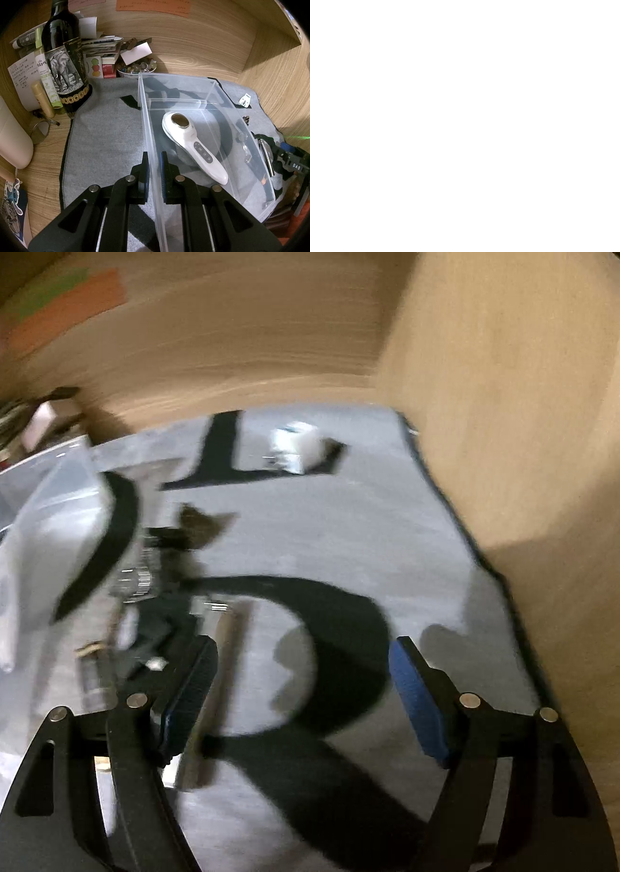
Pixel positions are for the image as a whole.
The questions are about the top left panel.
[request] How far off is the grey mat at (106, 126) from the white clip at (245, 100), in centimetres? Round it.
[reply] 40 centimetres.
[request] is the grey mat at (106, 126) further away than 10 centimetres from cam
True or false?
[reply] True.
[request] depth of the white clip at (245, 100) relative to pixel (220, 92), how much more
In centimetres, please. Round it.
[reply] 9 centimetres.
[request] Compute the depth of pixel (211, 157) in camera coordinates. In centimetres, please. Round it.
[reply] 16 centimetres.
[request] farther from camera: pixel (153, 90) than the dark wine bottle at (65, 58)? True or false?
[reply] True.
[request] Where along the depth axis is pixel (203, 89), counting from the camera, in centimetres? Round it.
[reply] 23 centimetres.
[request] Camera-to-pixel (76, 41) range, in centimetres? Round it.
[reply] 12 centimetres.
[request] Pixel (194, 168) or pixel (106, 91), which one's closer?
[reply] Pixel (194, 168).
